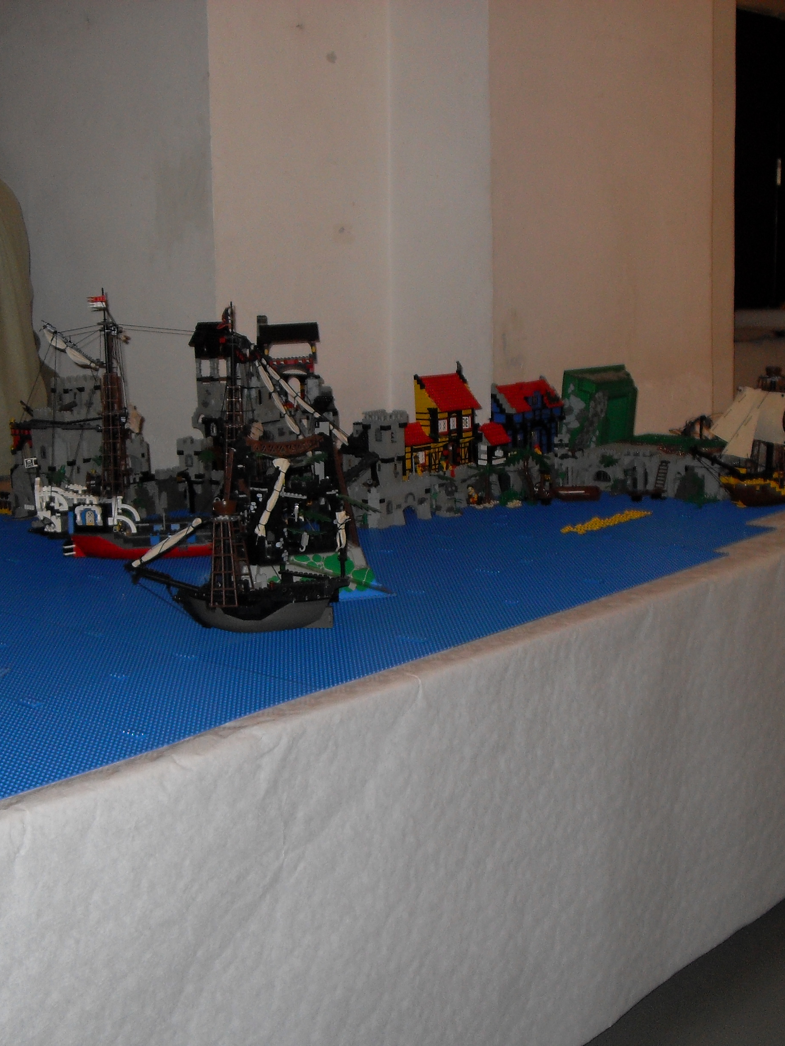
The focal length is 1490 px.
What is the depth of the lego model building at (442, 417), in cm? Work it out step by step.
Edge pixels: (442, 374), (442, 469)
Actual span ≈ 19.7 cm
Span in the image = 469 − 374 = 95 px
Depth = focal length × actual span / span in the image = 1490 × 19.7 / 95 = 309.0 cm
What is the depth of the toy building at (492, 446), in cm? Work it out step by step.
Edge pixels: (493, 421), (493, 465)
Actual span ≈ 9.1 cm
Span in the image = 465 − 421 = 44 px
Depth = focal length × actual span / span in the image = 1490 × 9.1 / 44 = 308.2 cm
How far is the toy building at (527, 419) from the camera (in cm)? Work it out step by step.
Edge pixels: (542, 376), (542, 453)
Actual span ≈ 16.8 cm
Span in the image = 453 − 376 = 77 px
Depth = focal length × actual span / span in the image = 1490 × 16.8 / 77 = 325.1 cm
